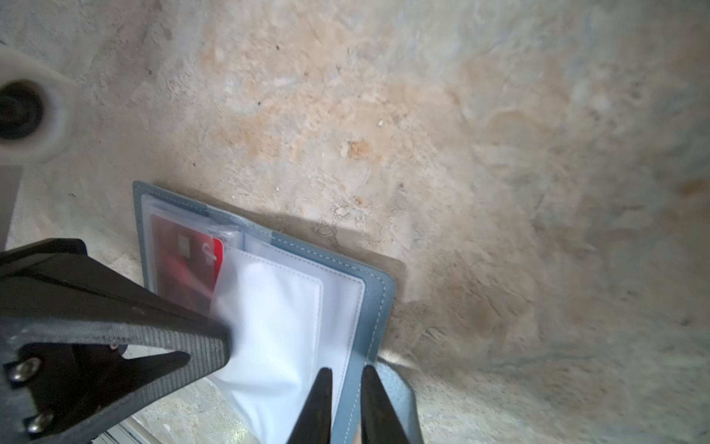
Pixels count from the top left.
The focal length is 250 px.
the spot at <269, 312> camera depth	4.6 inches
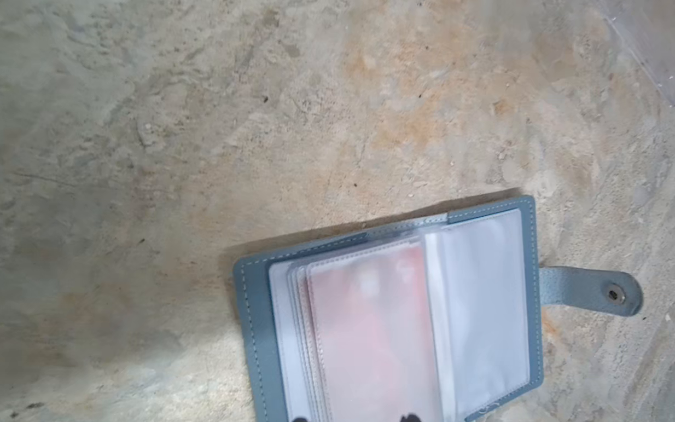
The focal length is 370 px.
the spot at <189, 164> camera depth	5.5 inches
